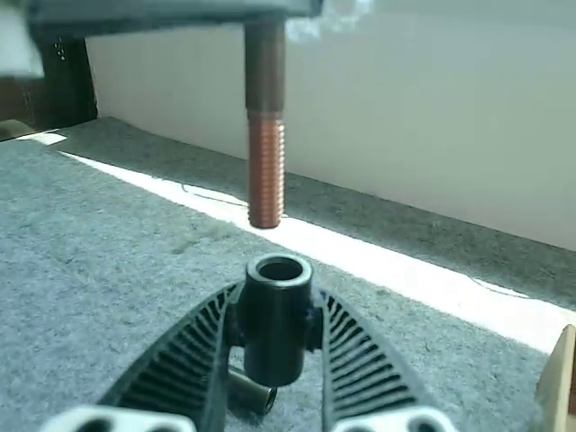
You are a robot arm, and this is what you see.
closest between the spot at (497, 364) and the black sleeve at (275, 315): The black sleeve at (275, 315).
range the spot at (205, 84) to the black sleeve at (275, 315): 548 millimeters.
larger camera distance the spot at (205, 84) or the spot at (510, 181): The spot at (205, 84).
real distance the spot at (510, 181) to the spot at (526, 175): 16 millimeters.
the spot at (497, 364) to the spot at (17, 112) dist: 753 millimeters.
